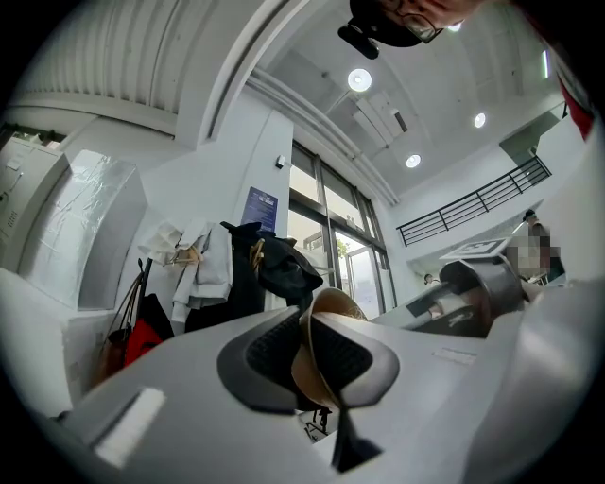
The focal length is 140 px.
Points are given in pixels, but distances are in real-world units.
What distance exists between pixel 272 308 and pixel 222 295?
21.1 centimetres

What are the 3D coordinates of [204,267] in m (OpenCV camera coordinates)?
(-0.402, 0.124, 0.523)

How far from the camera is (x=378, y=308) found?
274.1 cm

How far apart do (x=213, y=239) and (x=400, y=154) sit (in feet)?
19.719

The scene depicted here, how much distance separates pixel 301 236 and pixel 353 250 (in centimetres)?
180.3

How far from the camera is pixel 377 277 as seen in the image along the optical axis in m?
3.025

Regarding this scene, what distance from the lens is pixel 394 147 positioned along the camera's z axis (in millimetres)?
3808

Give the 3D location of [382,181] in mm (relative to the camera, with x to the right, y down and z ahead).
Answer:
(2975, -2068, 4557)

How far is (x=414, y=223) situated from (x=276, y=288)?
19.349 feet

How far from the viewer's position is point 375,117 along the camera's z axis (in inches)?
118.07

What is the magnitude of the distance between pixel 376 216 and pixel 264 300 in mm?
5115

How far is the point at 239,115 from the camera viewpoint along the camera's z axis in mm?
1643

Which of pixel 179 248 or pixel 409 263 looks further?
pixel 409 263

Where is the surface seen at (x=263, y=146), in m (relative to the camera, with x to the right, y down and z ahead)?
(-0.499, -1.227, 1.673)

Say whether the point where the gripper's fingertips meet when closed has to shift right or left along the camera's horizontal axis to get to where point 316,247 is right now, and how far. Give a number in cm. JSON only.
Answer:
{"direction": "right", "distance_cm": 24.2}

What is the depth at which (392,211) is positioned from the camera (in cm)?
533.2

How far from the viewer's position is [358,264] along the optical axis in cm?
349.6

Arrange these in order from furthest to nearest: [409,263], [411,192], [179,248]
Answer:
[411,192]
[409,263]
[179,248]

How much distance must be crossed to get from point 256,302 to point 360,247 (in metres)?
3.433

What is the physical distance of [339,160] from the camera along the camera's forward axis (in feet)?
12.251

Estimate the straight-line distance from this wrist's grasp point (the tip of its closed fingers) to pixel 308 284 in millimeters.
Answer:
638

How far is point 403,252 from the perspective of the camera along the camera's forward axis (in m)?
4.366

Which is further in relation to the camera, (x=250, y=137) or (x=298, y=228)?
(x=298, y=228)

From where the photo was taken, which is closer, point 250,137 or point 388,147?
point 250,137

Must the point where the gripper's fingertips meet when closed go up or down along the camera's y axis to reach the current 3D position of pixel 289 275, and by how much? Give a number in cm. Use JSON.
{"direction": "down", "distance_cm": 11.0}

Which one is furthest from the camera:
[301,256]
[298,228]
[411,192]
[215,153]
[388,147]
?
[411,192]

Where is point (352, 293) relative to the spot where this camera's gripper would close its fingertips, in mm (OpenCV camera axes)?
(1258, 1302, 3140)
